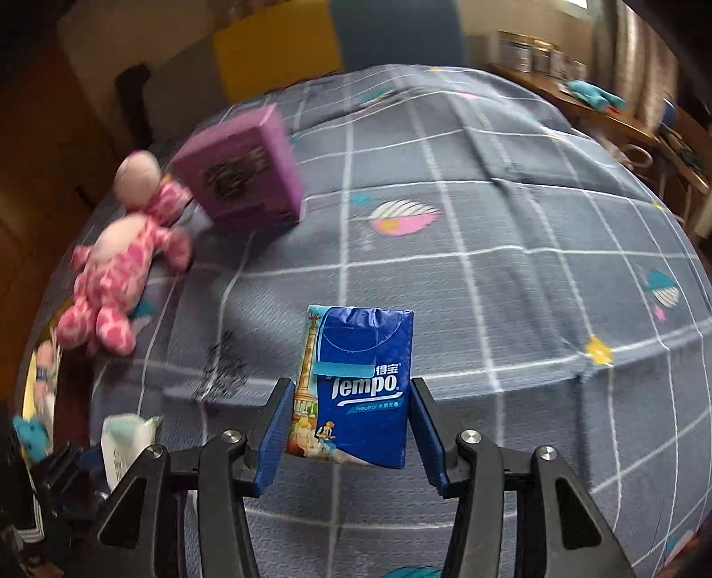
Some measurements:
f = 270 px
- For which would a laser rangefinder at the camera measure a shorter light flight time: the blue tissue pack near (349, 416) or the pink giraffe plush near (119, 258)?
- the blue tissue pack
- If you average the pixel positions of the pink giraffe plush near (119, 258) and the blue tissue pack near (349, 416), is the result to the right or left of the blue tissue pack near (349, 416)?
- left
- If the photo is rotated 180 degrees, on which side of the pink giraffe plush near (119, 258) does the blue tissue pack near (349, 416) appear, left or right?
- left
